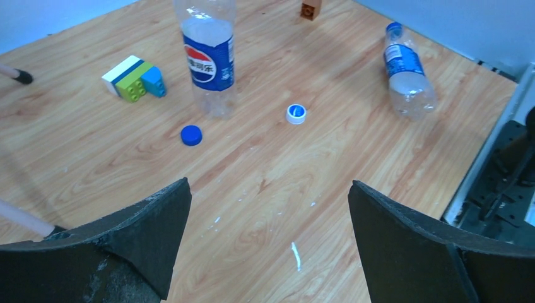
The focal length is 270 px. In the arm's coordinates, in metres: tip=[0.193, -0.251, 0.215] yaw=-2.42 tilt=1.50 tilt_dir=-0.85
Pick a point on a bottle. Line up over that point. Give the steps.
Bottle: pixel (413, 96)
Going straight down, the gripper lands at: (261, 269)
Gap right in the image ≈ 0.227 m
Gap up in the image ≈ 0.245 m
Image right, in the arm's axes = (cos(yaw), sin(yaw)) = (cos(-2.42), sin(-2.42)) = (-0.751, -0.661)
Image up, in the arm's axes = (-sin(yaw), cos(yaw)) = (0.661, -0.751)
Move = gap right × image right + gap up × image up = 0.227 × (-0.751, -0.661) + 0.245 × (0.661, -0.751) = (-0.009, -0.334) m
Target = tip + move = (0.193, -0.251) + (-0.009, -0.334) = (0.184, -0.585) m
Length of the move = √((-0.009)² + (-0.334)²) = 0.334 m
Lined up before moving (within 0.02 m)? 0.334 ≥ 0.02, so no
